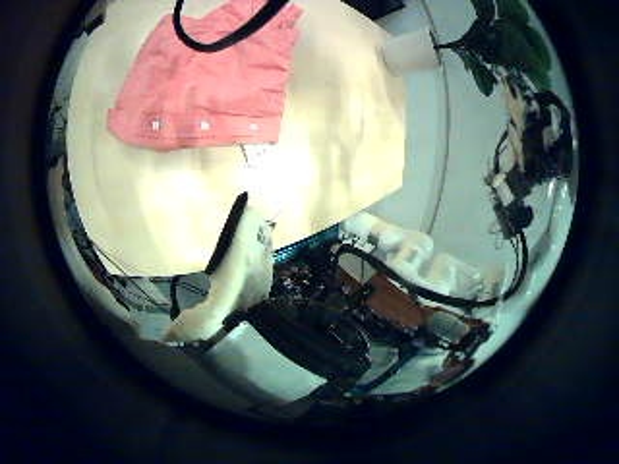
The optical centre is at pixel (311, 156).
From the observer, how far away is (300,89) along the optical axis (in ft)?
1.054

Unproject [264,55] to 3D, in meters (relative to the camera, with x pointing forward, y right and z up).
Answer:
(0.188, -0.072, 0.154)

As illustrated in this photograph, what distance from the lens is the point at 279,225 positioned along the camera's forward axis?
0.336 m

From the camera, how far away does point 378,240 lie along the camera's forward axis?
1.313 feet

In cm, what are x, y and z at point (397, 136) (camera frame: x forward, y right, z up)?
(59.7, 38.5, 9.1)

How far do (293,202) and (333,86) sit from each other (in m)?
0.321

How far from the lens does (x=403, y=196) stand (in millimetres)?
1110

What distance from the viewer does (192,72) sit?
0.508ft

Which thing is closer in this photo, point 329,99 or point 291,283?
point 329,99

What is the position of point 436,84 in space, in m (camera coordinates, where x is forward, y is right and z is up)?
(0.735, 0.856, 0.499)

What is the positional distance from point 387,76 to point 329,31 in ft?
1.034

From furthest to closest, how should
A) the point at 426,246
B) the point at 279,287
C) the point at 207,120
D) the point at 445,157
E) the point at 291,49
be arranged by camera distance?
1. the point at 445,157
2. the point at 279,287
3. the point at 426,246
4. the point at 291,49
5. the point at 207,120

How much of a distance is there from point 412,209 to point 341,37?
51.86 inches

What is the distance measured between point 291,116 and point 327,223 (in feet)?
1.075

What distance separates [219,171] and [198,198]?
7.0 centimetres

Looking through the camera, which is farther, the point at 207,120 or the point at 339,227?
the point at 339,227

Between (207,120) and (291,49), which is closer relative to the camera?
(207,120)

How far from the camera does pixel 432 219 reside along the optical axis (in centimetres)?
90.9

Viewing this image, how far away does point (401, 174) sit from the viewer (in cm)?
67.3

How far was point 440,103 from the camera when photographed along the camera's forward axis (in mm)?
752

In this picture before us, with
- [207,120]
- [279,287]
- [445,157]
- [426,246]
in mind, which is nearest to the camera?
[207,120]

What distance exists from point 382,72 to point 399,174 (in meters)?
0.482

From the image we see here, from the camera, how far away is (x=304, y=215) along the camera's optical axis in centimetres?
37.4
